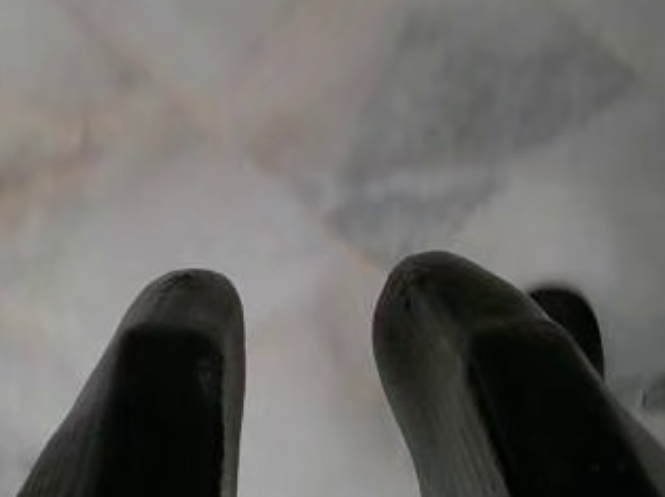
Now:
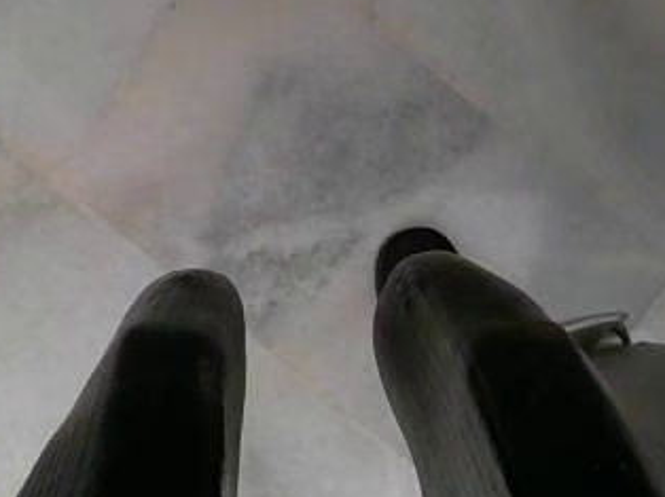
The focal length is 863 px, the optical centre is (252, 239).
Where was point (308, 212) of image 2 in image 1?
[446, 157]
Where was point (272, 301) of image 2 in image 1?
[406, 243]
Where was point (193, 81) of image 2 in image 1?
[340, 26]
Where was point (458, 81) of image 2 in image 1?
[603, 34]
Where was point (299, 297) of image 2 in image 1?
[434, 239]
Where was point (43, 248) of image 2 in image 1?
[186, 181]
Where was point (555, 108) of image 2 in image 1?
out of view
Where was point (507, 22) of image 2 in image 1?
out of view
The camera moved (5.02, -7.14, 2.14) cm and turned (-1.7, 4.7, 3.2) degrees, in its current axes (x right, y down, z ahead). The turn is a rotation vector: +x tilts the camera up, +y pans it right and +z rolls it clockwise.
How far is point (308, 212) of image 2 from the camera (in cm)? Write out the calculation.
Match in image 1: (446, 157)
Lens distortion: small
Without the rotation = (446, 157) rotated by (1.7, -4.7, -3.2) degrees = (368, 124)
Disparity in y = 124 - 212 = -88 px
Pixels from centre = 124 - 239 = -115 px
Depth = (focal length · move down - pixels from centre · move ahead) / disparity = (863 · (-7.14) - (-115) · 2.14) / (-88) = (-6161.82 - (-246.1)) / (-88) = -5915.72 / (-88) = 67.2 cm
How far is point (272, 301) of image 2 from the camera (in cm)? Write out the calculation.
Match in image 1: (406, 243)
Lens distortion: small
Without the rotation = (406, 243) rotated by (1.7, -4.7, -3.2) degrees = (333, 211)
Disparity in y = 211 - 301 = -90 px
Pixels from centre = 211 - 239 = -28 px
Depth = (focal length · move down - pixels from centre · move ahead) / disparity = (863 · (-7.14) - (-28) · 2.14) / (-90) = (-6161.82 - (-59.92)) / (-90) = -6101.9 / (-90) = 67.8 cm
